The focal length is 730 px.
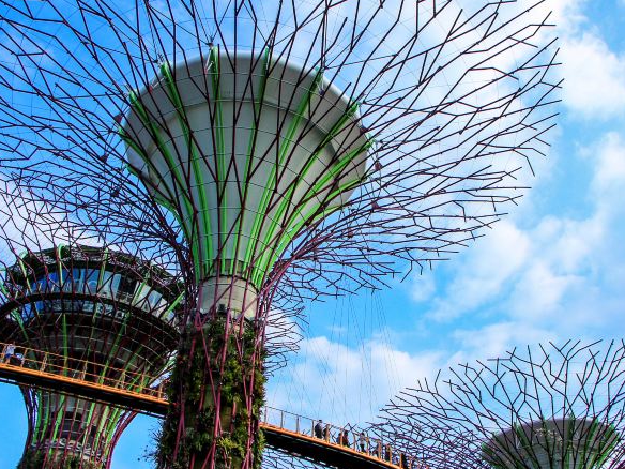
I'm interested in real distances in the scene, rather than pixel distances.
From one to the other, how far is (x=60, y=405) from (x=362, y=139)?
17571 mm

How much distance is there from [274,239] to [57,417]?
1600cm

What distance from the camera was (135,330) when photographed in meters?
31.3

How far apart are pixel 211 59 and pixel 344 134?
381 cm

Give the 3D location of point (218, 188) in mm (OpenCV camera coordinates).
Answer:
(-2147, -1046, 16911)

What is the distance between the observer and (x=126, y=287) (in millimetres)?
32608

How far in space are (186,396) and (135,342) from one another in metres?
16.9

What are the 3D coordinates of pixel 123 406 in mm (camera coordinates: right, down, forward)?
(-6260, 5697, 24684)

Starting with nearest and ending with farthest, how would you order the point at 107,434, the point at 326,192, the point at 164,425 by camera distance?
the point at 164,425, the point at 326,192, the point at 107,434

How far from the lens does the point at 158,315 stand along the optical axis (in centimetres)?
3240

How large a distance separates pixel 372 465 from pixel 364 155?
470 inches

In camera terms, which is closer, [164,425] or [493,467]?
[164,425]

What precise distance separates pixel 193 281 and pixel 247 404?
350cm

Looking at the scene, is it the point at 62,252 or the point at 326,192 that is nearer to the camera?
the point at 326,192

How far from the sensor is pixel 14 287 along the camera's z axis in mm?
31119

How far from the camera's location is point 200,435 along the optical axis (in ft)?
48.2

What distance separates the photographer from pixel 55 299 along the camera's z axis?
30828 millimetres

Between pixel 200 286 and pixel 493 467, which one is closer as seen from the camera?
pixel 200 286

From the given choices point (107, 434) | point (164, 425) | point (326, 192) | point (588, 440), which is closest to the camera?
point (164, 425)

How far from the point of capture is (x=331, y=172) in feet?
61.3

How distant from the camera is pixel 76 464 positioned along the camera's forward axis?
28184 millimetres

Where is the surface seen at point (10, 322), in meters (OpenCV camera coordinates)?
(-12.47, 3.64, 30.87)

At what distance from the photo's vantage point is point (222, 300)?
16515 millimetres
